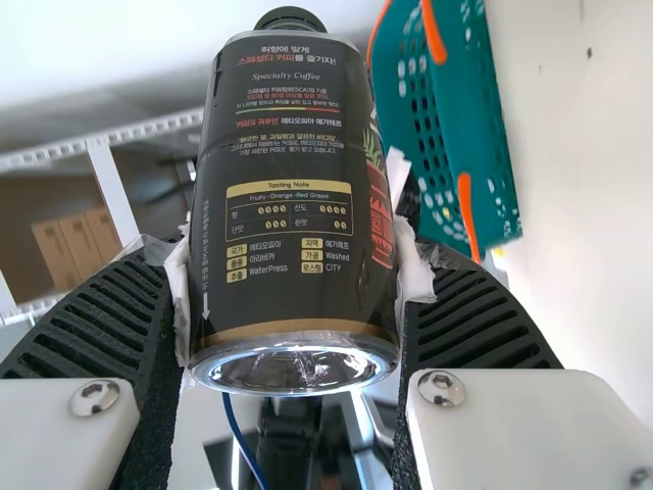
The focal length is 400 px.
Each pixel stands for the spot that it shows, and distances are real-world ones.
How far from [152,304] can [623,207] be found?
359mm

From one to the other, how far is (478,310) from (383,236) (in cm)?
3.0

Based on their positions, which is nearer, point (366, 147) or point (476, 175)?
point (366, 147)

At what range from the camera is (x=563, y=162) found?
36.6 centimetres

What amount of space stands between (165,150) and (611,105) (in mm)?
1268

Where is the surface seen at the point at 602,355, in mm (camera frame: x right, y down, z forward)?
(271, 110, 390)

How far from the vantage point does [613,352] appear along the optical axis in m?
0.373

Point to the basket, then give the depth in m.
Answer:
(448, 88), 0.432 m

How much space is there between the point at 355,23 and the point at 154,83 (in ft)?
1.708

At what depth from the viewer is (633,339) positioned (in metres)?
0.345

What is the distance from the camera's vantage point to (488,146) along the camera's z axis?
44.8cm

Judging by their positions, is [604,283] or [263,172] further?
[604,283]

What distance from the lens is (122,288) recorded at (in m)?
0.091

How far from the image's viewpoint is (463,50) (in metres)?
0.431

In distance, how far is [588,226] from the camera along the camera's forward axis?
35.9 cm

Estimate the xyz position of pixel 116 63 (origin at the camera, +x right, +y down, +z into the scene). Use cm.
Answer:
(-44.3, -38.0, 83.4)

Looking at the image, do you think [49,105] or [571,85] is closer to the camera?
[571,85]

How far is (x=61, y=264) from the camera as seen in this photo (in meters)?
1.068
